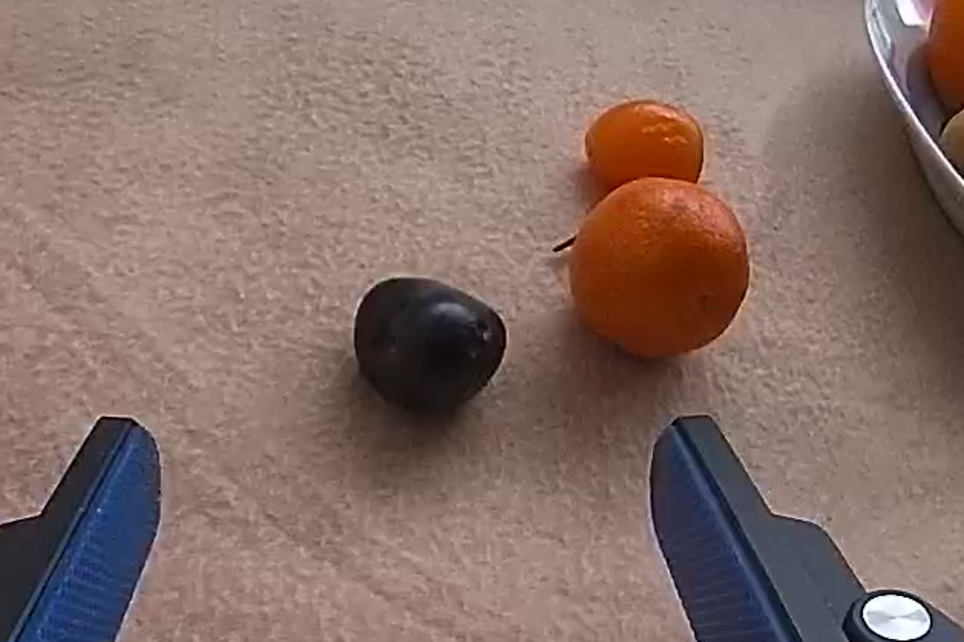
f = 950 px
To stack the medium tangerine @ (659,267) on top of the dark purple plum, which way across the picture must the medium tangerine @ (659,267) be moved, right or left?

left

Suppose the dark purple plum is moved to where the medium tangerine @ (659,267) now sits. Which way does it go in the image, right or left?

right

